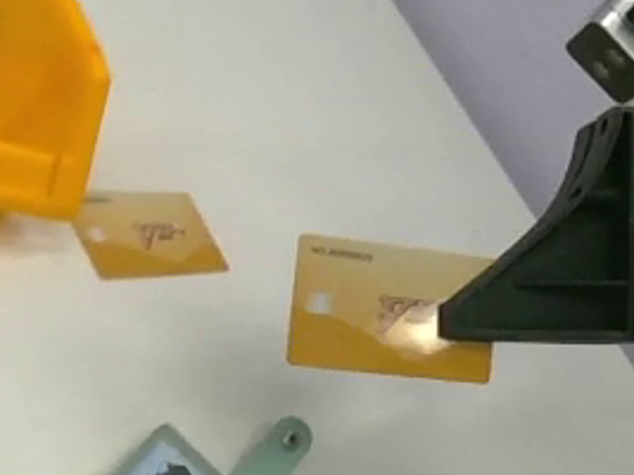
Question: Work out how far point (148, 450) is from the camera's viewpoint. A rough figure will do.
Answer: About 42 centimeters

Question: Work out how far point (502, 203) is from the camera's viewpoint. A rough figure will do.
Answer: About 84 centimeters

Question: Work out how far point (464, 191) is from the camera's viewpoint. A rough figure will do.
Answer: About 80 centimeters

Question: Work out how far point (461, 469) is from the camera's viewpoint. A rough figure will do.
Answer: About 56 centimeters

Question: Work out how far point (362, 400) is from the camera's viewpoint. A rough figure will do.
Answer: About 54 centimeters

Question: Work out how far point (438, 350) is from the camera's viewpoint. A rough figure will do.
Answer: About 38 centimeters

